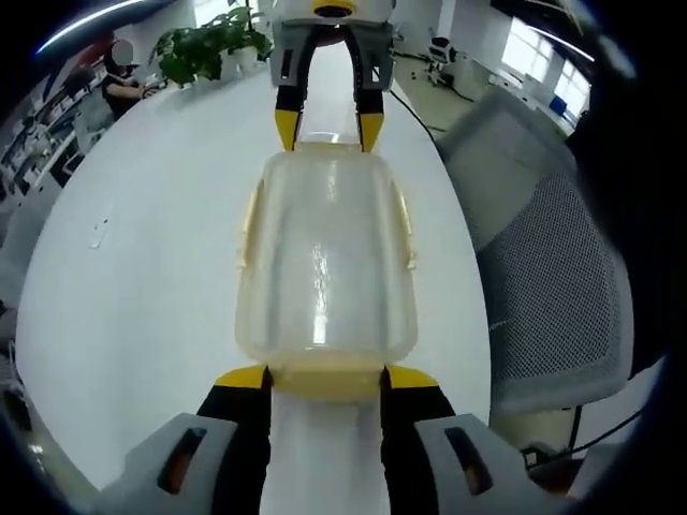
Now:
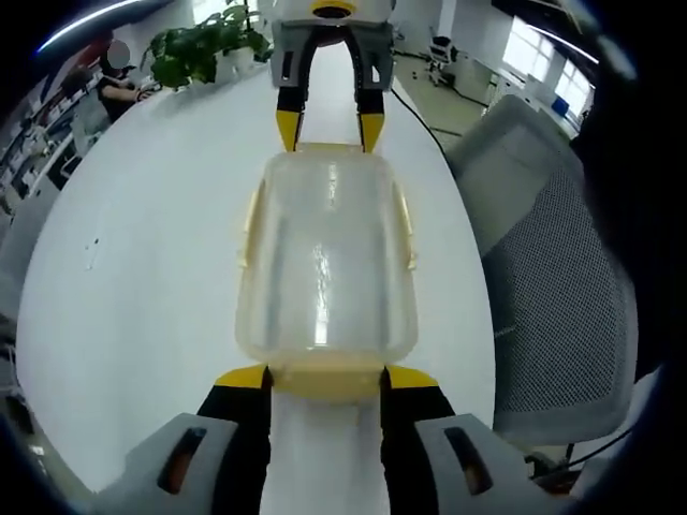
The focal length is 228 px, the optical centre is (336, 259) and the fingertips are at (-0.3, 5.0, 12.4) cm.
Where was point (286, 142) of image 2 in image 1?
[284, 141]
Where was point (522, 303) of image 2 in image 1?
[516, 297]
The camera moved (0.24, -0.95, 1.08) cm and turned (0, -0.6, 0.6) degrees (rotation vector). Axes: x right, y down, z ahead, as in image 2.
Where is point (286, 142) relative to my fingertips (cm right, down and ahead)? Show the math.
In image 1: (284, 141)
Lens distortion: too large to triangulate
Depth by eye ≈ 18.4 cm
Right of the camera ≈ -4.6 cm
Down from the camera ≈ -10.7 cm
From the fingertips = (right, down, depth) - fingertips = (-4.6, -10.7, 18.4) - (-0.3, 5.0, 12.4) = (-4.3, -15.7, 6.0) cm
Between the fingers? no
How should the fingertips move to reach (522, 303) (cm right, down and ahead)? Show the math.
In image 1: (516, 297)
Lens distortion: too large to triangulate
Depth by eye ≈ 20.0 cm
Right of the camera ≈ 22.2 cm
Down from the camera ≈ 5.2 cm
From the fingertips = (right, down, depth) - fingertips = (22.2, 5.2, 20.0) - (-0.3, 5.0, 12.4) = (22.5, 0.2, 7.6) cm
Between the fingers? no
